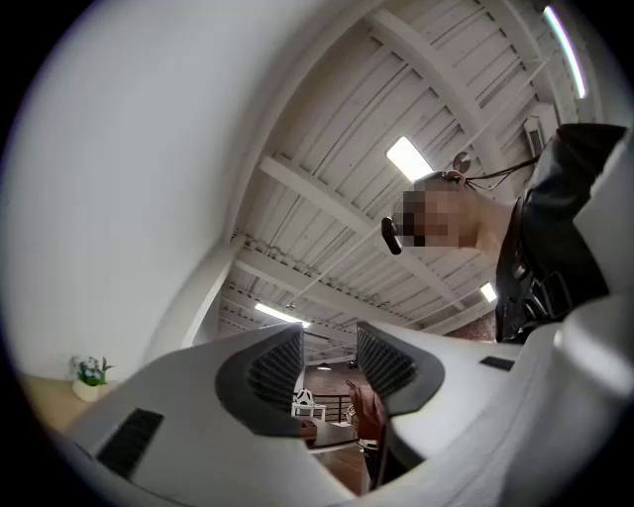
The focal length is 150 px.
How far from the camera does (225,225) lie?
1573mm

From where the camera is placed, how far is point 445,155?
1.13m

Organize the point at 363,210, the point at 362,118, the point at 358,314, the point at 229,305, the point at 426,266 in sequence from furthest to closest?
the point at 229,305 > the point at 358,314 > the point at 426,266 > the point at 363,210 > the point at 362,118

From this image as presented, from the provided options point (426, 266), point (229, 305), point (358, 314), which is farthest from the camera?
point (229, 305)

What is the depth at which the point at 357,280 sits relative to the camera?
2.60m

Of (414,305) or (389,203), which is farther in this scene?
(414,305)

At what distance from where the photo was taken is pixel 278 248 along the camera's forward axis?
224.7 cm

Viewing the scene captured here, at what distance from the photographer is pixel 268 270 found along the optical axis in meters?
2.32

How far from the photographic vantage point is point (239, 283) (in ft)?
10.17

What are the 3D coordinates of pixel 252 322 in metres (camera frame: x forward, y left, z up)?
(4.645, 2.358, -2.542)

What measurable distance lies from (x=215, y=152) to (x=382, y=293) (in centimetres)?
321.9

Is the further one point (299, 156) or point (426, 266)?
point (426, 266)

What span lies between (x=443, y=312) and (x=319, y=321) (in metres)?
3.41

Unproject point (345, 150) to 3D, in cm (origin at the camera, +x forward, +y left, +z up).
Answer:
(128.5, -24.5, 96.8)

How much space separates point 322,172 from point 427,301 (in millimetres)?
3524

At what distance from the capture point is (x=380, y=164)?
4.374 ft

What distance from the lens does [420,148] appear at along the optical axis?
1148mm

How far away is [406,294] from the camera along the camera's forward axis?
110.12 inches

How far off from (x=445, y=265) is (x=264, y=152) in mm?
3052

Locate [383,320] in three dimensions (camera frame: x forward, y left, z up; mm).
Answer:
(3086, -1464, -1627)

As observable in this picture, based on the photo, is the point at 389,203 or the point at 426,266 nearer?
the point at 389,203

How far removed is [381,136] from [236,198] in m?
1.53

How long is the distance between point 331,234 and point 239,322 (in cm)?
466.8
